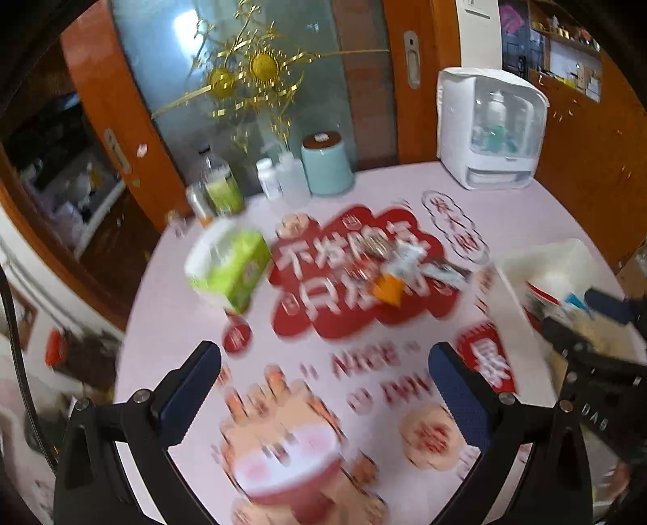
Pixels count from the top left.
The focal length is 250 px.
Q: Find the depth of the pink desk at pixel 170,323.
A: around 42.6 cm
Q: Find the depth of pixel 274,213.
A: around 56.7 cm
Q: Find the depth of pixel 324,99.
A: around 49.6 cm
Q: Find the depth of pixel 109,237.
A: around 103.5 cm
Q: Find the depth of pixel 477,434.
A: around 5.8 cm
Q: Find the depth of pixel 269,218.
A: around 56.1 cm
